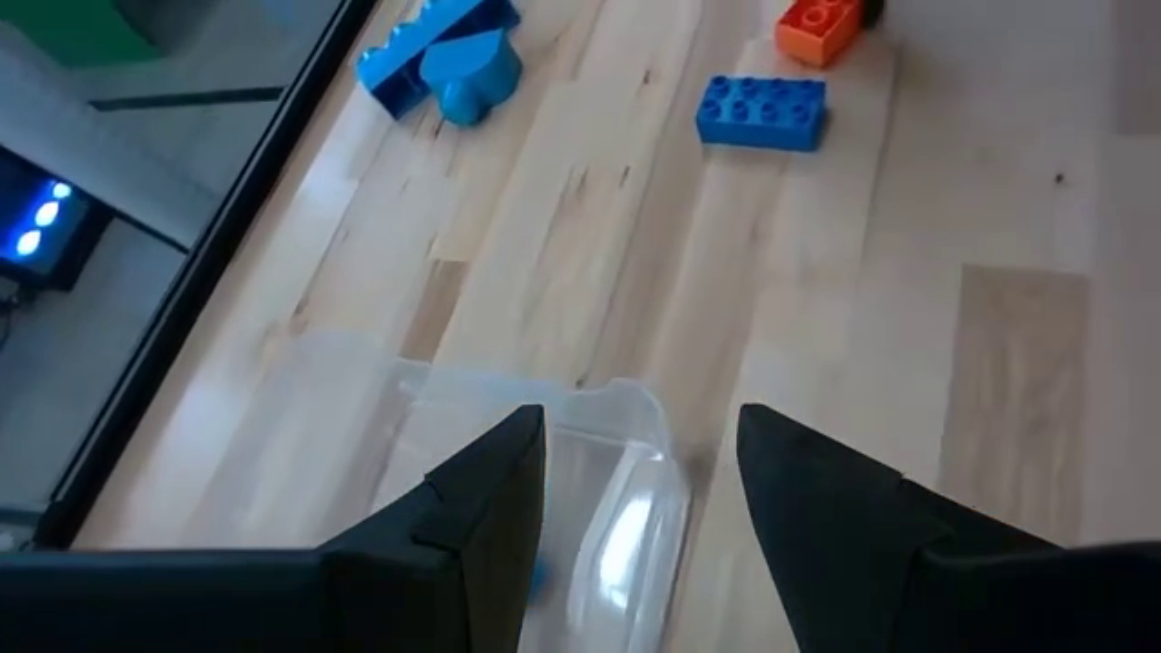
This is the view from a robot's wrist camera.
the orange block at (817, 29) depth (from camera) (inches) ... 13
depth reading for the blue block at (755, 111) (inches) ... 13
